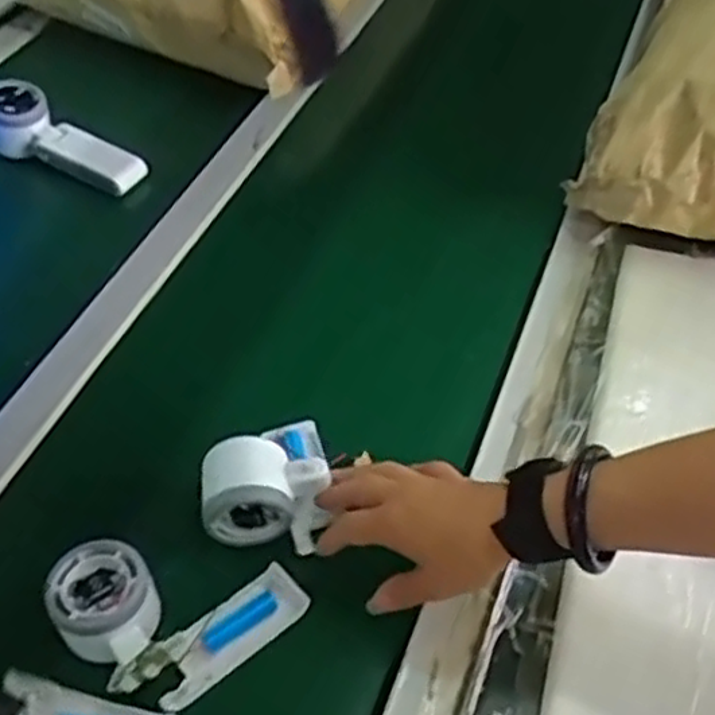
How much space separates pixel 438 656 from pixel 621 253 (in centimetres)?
38.6

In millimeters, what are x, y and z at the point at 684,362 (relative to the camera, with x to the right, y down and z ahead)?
(281, 5, 748)

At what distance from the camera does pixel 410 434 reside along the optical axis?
1.063 m

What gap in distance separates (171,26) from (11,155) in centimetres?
20.3

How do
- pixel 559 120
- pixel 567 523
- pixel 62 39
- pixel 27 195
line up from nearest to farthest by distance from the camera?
pixel 567 523
pixel 27 195
pixel 62 39
pixel 559 120

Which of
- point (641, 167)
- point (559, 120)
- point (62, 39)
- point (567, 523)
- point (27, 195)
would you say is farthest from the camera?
point (559, 120)

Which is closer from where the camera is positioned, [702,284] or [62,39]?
[702,284]

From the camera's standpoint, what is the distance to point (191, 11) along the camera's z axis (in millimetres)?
891

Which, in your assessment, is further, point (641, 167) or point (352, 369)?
point (352, 369)

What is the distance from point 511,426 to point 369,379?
420 mm

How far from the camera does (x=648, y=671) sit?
532 mm

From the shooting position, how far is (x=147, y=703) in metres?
0.526

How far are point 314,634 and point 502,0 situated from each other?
93.1 cm

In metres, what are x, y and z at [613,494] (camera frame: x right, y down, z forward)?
(0.137, 0.074, 0.470)

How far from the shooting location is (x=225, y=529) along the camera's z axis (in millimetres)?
583

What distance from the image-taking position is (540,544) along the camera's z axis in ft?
1.570

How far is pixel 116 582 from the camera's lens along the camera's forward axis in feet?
1.758

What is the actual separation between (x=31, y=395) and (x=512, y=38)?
821mm

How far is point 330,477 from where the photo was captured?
0.596 metres

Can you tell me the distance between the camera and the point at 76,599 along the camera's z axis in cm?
52.6

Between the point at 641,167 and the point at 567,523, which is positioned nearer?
the point at 567,523

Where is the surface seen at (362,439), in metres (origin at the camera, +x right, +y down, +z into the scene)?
(0.007, 0.099, 1.070)

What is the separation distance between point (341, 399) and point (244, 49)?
0.406 metres
